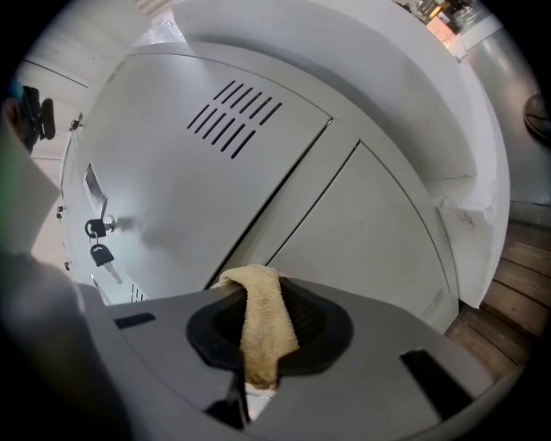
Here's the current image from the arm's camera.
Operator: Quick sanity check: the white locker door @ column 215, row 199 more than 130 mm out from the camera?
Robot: No
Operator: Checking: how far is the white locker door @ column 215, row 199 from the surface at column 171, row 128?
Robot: 85 mm
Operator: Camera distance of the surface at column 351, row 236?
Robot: 105 mm
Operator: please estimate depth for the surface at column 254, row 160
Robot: 91 mm
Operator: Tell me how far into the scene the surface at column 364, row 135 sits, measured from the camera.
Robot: 92 mm
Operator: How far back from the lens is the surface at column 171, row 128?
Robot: 86 mm
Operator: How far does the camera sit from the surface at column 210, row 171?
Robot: 91 mm
